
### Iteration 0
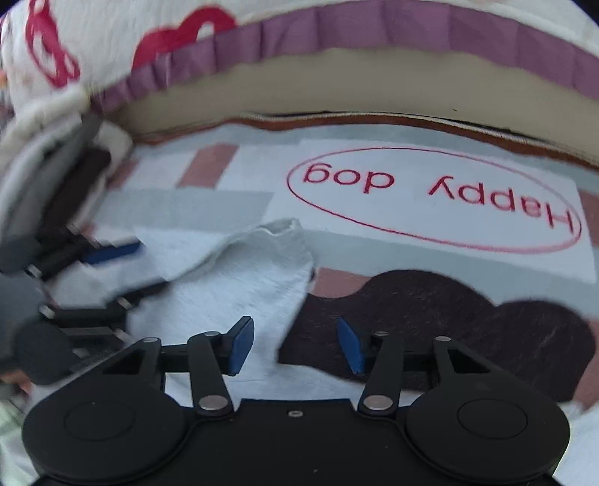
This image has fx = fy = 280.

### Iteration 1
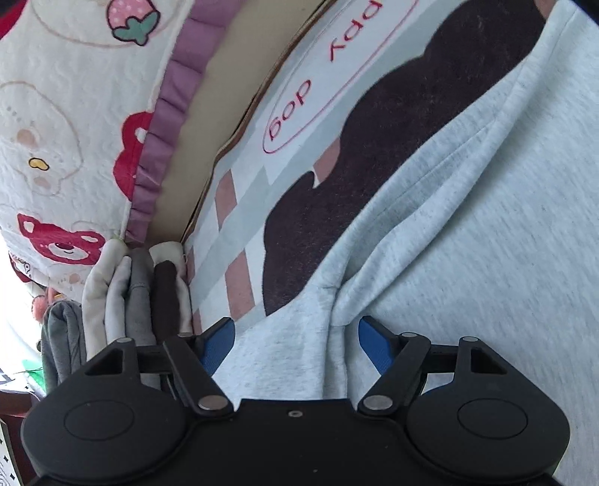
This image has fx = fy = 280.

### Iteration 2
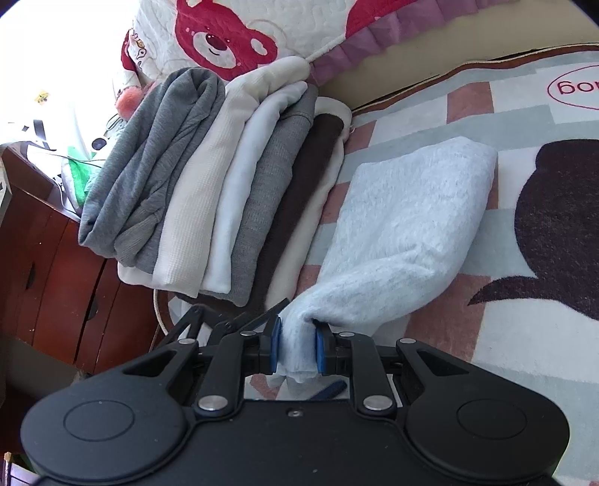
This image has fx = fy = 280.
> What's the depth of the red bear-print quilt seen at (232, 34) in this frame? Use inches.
14.2 inches
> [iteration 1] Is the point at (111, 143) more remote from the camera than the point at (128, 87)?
yes
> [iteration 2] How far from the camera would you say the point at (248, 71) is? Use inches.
17.4 inches
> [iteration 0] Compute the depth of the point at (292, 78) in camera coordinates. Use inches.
9.9 inches
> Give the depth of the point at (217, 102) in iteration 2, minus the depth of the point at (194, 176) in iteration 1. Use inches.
-6.1 inches
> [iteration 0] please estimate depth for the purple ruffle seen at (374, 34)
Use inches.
7.0 inches
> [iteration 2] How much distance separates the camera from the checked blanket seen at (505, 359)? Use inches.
5.8 inches
